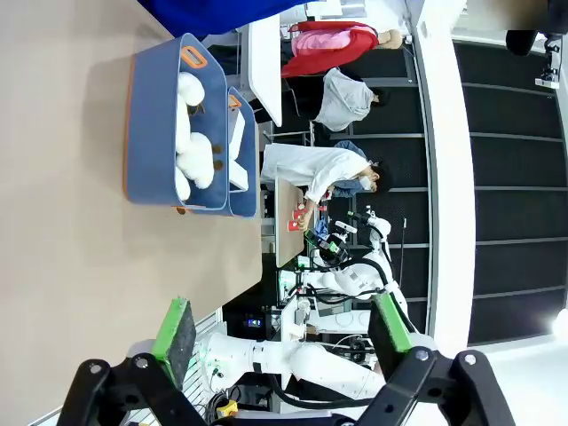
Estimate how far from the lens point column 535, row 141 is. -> 363cm.
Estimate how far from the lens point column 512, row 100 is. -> 373cm.
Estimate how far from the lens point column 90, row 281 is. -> 36cm.
